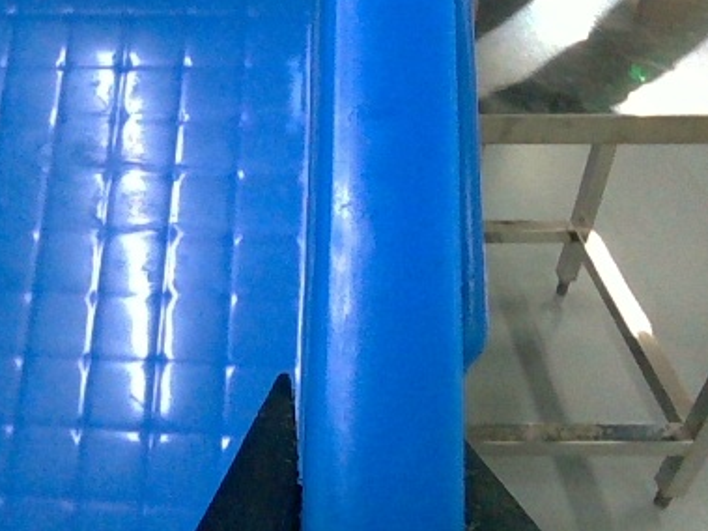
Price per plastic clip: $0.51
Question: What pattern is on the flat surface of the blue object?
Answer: It has a grid of lines that form rectangles.

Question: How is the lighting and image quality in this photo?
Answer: Bright glare, with a slightly soft, grainy image

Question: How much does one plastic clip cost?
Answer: One plastic clip costs $0.51.

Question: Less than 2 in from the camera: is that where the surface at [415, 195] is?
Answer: no

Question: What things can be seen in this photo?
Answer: A blue plastic object, a metal table or frame, black gripper parts, and a pale floor

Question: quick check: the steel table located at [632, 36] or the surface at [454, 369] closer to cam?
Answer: the surface at [454, 369]

